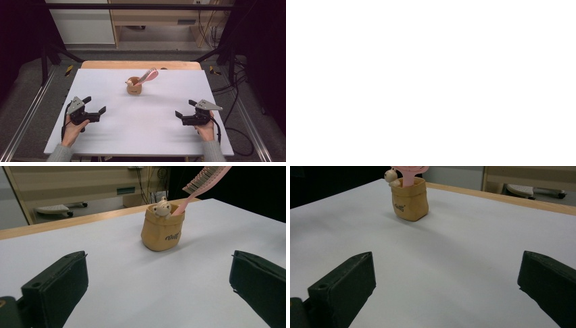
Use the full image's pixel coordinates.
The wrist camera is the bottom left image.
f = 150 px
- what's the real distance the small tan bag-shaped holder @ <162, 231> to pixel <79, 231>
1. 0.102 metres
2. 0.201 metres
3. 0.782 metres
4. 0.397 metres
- 2
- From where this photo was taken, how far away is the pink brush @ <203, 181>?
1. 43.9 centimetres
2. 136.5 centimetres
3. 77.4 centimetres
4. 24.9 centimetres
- 4
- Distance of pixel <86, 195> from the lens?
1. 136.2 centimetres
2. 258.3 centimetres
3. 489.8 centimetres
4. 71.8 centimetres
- 1
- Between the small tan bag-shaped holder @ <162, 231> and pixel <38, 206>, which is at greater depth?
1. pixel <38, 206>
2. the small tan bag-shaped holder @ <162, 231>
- 1
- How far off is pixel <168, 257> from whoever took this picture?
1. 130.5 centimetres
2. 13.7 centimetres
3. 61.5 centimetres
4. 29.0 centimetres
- 4
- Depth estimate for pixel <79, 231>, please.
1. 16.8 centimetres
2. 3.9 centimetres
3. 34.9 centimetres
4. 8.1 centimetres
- 3
